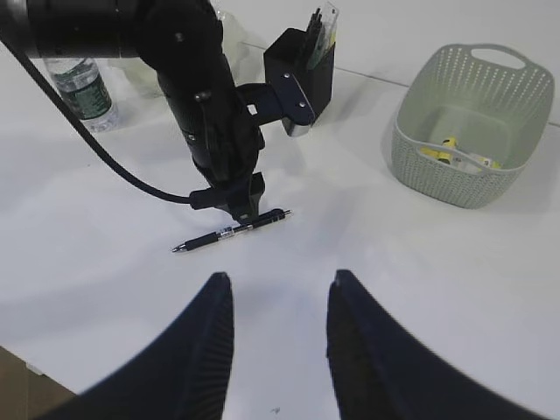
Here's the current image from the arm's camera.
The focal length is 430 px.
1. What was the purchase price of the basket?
That cannot be determined from the photo.
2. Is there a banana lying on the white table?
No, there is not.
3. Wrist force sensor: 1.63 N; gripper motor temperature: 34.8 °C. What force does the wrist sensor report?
1.63 N.
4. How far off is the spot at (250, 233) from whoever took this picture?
517 mm.
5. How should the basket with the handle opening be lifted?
Grasp it firmly by its rim or handle and keep it level so that its contents do not spill.
